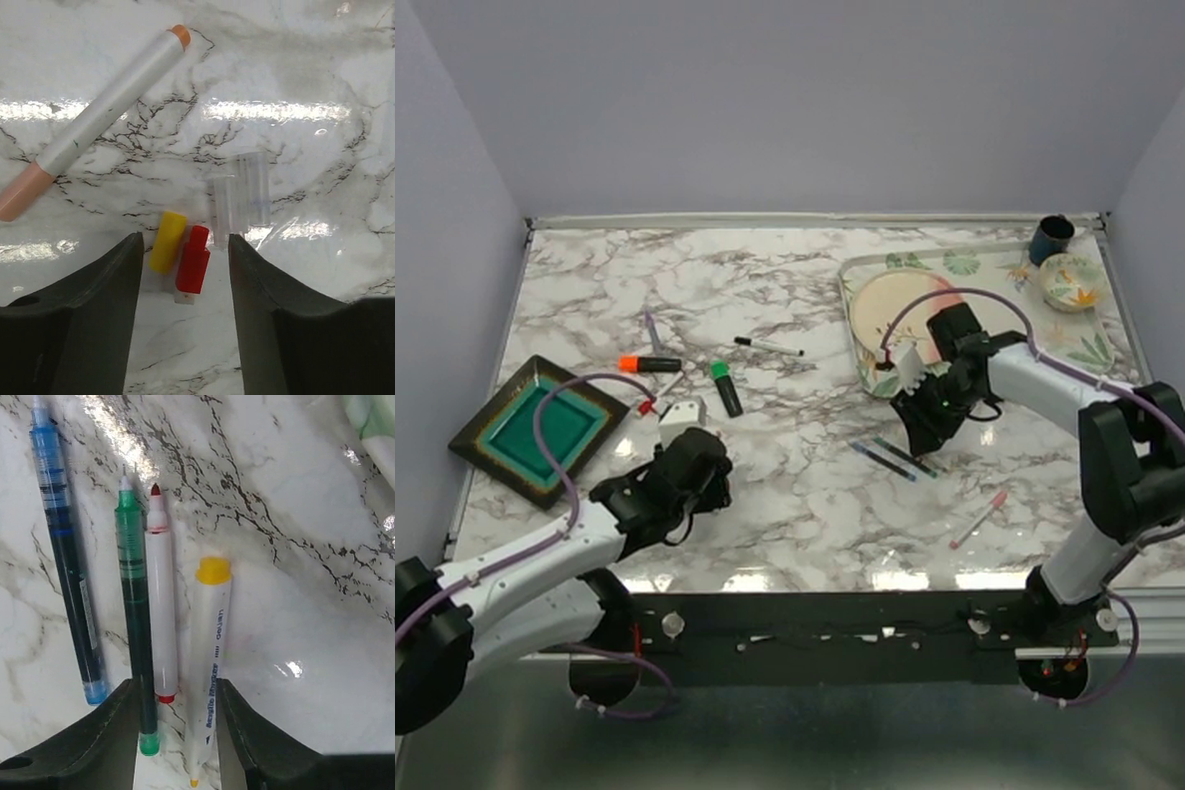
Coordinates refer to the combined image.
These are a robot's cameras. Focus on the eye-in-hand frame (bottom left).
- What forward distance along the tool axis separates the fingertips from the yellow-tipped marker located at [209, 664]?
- 0.8 cm.
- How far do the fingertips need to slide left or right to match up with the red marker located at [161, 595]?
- Left: 0.6 cm.
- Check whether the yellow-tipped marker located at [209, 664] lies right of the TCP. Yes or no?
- Yes.
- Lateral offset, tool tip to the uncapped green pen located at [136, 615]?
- Left: 1.5 cm.
